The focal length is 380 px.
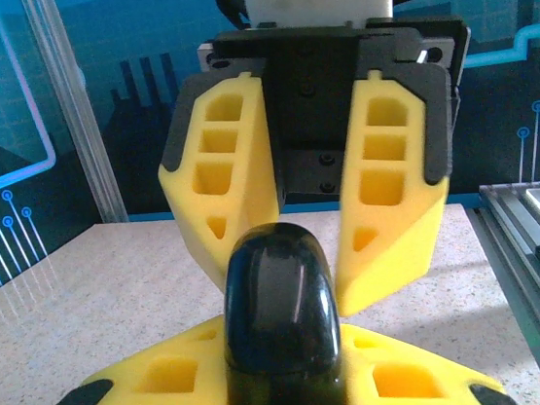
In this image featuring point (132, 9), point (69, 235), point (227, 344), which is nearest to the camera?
point (227, 344)

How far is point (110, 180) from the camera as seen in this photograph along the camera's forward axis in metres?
0.805

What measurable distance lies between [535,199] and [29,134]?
838mm

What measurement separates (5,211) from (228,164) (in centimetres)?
67.1

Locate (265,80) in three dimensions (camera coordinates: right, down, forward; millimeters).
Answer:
(-2, -40, 123)

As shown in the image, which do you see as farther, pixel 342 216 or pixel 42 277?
pixel 42 277

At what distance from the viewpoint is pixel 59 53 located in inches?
27.91

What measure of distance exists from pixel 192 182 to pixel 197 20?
2.076 feet

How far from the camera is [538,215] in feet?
1.655

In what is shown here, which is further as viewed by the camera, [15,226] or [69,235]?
[69,235]

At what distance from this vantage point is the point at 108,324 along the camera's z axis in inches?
17.96

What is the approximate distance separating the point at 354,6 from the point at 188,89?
63 millimetres

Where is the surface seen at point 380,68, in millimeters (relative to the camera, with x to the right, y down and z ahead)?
(32, -39, 108)

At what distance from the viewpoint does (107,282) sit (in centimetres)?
55.5

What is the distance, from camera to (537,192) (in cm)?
56.2

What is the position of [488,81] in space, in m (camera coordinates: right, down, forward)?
(0.332, -0.184, 0.558)

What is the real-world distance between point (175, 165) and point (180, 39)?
2.096 ft

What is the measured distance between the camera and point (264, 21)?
0.139m

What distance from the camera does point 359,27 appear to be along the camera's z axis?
0.131 meters

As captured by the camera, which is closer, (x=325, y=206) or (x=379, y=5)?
(x=379, y=5)

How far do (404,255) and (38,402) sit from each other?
407mm

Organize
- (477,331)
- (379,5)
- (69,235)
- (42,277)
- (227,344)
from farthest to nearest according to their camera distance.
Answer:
(69,235)
(42,277)
(477,331)
(379,5)
(227,344)

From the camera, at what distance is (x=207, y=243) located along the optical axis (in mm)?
94
